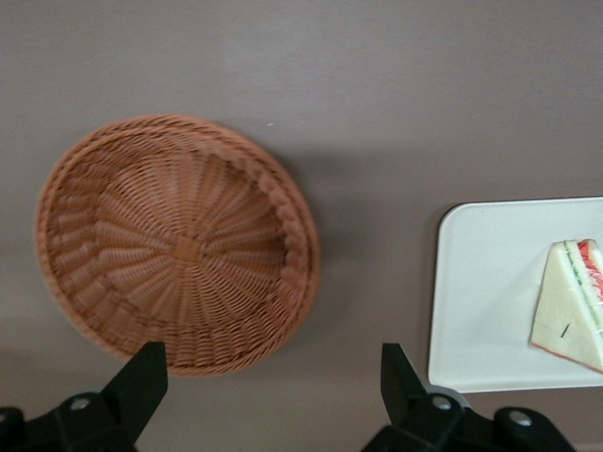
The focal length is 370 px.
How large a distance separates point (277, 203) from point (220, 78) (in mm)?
140

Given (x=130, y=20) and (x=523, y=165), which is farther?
(x=523, y=165)

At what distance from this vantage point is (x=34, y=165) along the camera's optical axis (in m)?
0.399

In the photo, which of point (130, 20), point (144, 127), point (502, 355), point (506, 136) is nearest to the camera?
point (144, 127)

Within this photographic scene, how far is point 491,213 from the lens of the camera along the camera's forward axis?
418 millimetres

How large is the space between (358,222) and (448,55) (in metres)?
0.196

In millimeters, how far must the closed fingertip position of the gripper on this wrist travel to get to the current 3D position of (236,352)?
285

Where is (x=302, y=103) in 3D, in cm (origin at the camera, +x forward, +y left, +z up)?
(38.0, 0.1, 13.3)

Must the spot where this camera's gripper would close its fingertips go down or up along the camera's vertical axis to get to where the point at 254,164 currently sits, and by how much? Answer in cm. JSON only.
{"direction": "up", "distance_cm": 11.6}

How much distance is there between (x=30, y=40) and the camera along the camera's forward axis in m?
0.359

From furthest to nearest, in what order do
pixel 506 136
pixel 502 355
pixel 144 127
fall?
pixel 502 355
pixel 506 136
pixel 144 127

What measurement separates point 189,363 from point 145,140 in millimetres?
255

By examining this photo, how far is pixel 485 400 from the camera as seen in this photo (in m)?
0.509

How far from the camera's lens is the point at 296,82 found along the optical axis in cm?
37.4

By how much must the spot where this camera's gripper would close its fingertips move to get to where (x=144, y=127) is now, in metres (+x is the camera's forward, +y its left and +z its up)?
(0.165, 0.132, 0.146)

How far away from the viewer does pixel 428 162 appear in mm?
402

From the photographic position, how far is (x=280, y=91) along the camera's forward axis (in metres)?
0.377

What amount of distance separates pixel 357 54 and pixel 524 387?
0.483 meters

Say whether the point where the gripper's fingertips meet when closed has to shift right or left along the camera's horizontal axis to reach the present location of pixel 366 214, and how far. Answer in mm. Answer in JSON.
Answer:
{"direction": "right", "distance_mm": 84}

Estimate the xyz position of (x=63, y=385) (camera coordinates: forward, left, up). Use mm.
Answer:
(497, 329, -212)

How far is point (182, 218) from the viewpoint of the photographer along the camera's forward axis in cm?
40.3

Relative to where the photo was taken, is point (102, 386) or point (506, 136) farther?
point (102, 386)

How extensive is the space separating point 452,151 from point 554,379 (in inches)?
13.92

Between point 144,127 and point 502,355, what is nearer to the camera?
point 144,127

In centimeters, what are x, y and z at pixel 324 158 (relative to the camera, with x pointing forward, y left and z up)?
(39.9, -2.2, 7.9)

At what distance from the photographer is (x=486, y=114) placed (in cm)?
38.6

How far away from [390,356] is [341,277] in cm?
31.4
